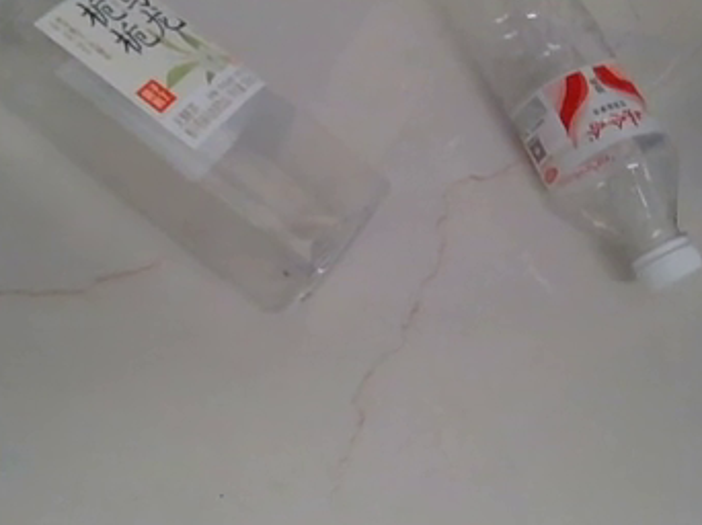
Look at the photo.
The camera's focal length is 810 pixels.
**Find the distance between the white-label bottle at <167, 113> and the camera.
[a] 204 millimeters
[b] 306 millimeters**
b

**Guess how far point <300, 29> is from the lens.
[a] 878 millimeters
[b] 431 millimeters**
b

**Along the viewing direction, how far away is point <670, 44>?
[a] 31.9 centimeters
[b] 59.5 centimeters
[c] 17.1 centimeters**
b

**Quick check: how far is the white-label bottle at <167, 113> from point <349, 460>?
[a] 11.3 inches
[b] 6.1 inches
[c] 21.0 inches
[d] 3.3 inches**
b

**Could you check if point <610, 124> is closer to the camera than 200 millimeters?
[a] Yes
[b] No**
b

